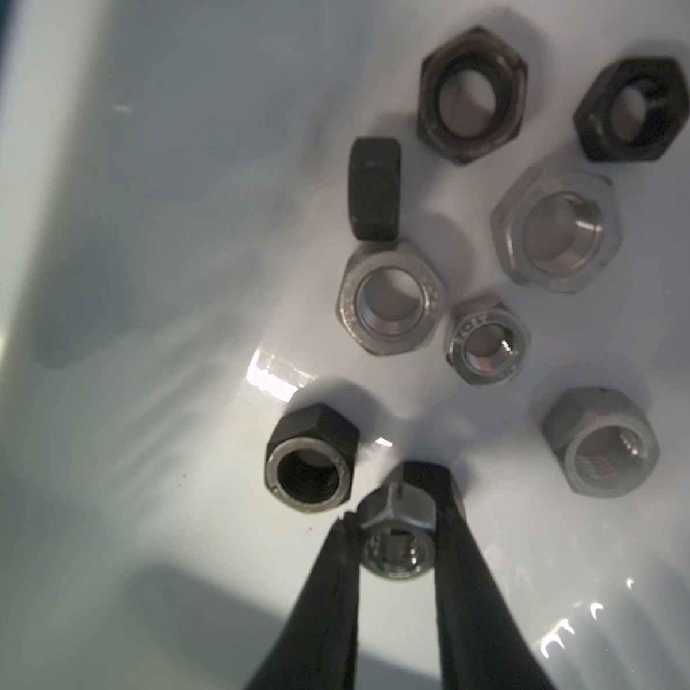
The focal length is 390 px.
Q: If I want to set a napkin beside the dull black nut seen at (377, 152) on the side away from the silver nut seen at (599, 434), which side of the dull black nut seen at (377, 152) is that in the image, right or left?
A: left
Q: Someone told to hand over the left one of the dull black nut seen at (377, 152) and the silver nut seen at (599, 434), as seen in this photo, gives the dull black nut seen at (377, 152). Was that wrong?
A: no
